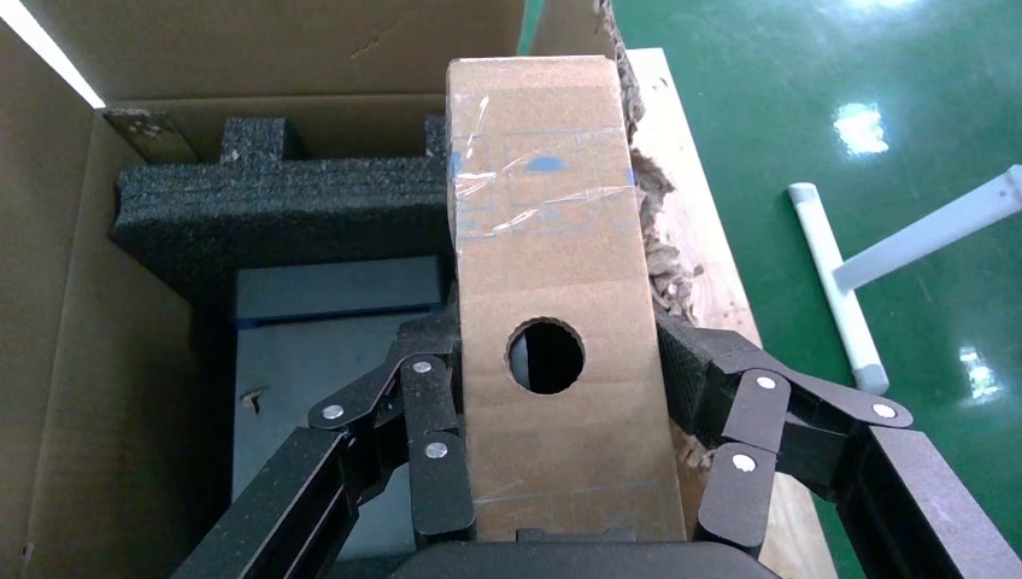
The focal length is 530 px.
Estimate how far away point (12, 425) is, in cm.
23.4
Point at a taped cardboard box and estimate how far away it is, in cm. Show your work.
Pixel: (569, 440)
Endpoints: (461, 314), (647, 289)
Apparent size = √((647 − 461)² + (314 − 289)²) = 188 px
Real size ≈ 4.7 cm
Distance from the camera = focal length × real size ÷ apparent size = 530 × 4.7 ÷ 188 = 13.2 cm
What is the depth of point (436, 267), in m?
0.392
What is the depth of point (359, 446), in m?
0.104
